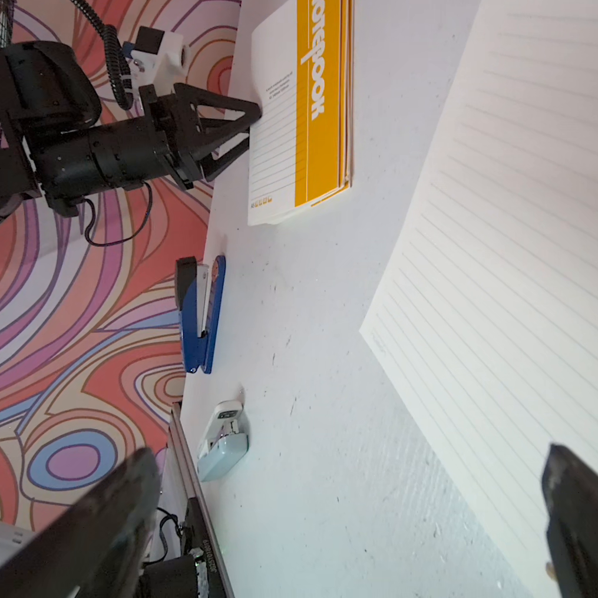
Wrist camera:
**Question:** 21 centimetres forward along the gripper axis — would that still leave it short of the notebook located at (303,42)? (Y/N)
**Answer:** Y

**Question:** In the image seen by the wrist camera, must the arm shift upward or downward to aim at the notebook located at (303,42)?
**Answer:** up

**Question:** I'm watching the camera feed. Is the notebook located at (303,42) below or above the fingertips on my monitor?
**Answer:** above

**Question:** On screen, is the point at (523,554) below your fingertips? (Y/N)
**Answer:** Y

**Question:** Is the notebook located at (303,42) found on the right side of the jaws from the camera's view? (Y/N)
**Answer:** N

